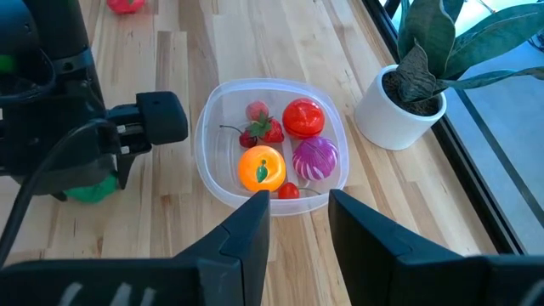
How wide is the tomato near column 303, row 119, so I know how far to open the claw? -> Looks like 52 millimetres.
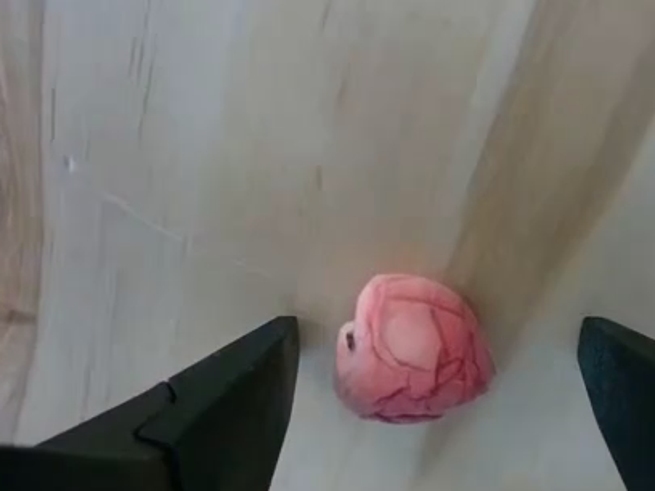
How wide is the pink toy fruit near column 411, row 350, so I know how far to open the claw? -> Looks like 29 millimetres.
